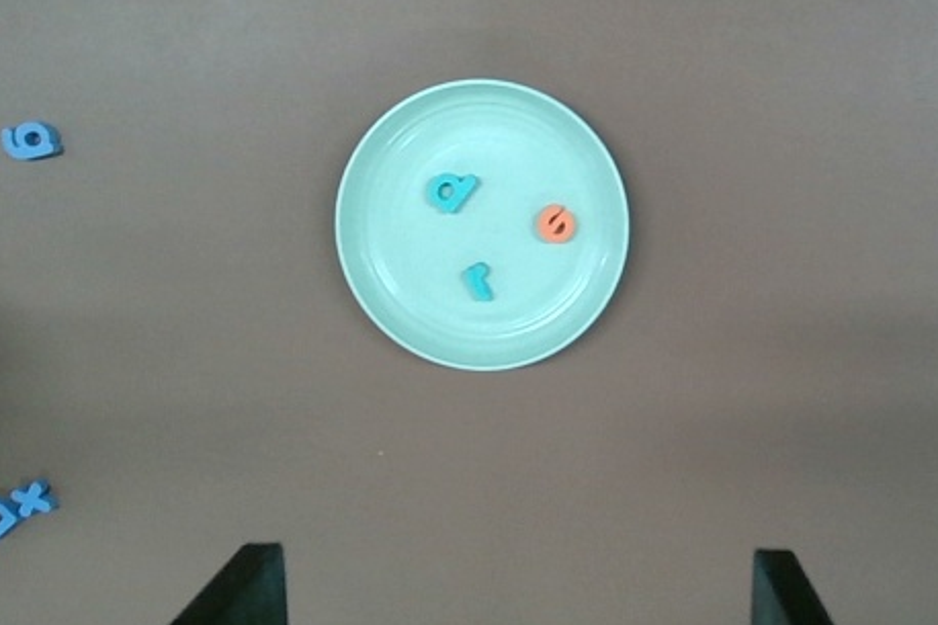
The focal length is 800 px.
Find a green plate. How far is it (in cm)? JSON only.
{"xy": [400, 285], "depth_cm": 55.9}
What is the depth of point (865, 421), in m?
0.59
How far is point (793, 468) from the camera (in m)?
0.59
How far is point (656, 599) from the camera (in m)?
0.61
